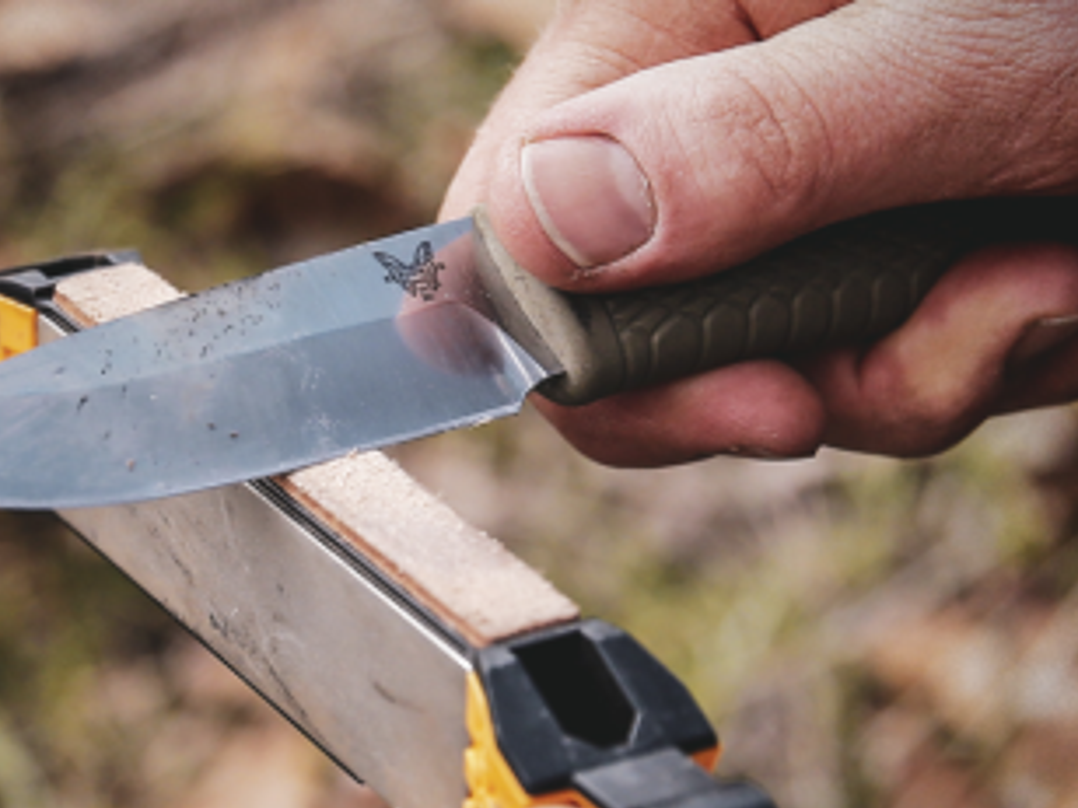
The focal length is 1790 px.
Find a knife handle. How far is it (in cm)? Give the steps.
Pixel: (729, 302)
Edge pixels: (512, 334), (957, 257)
Span in pixels = sqrt((957 - 512)**2 + (334 - 257)**2) = 452 px
True span ~ 6.8 cm
Distance from the camera = focal length * true span / span in pixels = 1790 * 6.8 / 452 = 26.9 cm
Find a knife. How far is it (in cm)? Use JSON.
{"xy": [369, 365], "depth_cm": 24.3}
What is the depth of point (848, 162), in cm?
25.0
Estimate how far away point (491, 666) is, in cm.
19.6
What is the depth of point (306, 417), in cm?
23.6
